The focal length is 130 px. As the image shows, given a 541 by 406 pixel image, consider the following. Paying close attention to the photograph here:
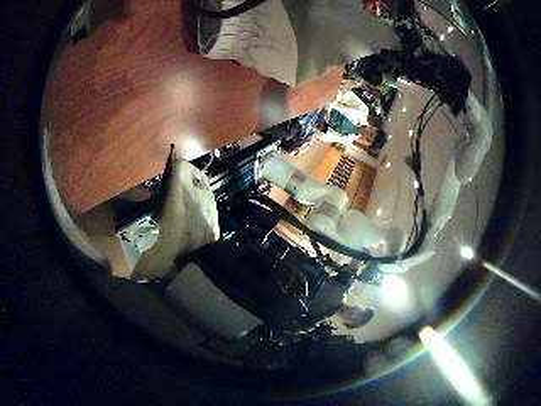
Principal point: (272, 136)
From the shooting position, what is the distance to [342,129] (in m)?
1.114

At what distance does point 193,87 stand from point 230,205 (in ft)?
1.390

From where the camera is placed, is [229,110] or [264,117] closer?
[229,110]

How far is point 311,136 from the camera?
90.5 centimetres

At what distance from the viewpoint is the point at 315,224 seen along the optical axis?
1.004 ft

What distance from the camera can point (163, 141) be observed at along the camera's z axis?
13.7 centimetres

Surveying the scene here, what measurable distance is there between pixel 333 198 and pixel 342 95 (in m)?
1.018

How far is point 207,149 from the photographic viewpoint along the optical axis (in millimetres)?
203

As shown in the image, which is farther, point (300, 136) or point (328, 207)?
point (300, 136)

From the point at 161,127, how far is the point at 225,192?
304 millimetres

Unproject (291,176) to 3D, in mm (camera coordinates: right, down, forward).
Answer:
(62, 129, 403)

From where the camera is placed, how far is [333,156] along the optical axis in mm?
5482

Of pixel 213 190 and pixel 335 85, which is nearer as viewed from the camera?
pixel 213 190

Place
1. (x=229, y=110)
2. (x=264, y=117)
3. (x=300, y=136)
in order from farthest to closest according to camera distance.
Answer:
(x=300, y=136)
(x=264, y=117)
(x=229, y=110)

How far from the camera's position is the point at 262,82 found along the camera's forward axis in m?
0.235

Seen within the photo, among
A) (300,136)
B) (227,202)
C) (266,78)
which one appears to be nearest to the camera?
(266,78)

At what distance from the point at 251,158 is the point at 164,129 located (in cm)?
29.0

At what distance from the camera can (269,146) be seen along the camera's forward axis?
0.453 meters

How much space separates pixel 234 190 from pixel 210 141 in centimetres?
26.6

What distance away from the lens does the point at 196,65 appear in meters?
0.133

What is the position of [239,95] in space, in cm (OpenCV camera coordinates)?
(-5.7, -7.1, 20.8)

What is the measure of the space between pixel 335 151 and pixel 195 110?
249.25 inches

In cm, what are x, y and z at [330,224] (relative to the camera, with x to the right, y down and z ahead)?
(16.1, 24.2, 29.2)
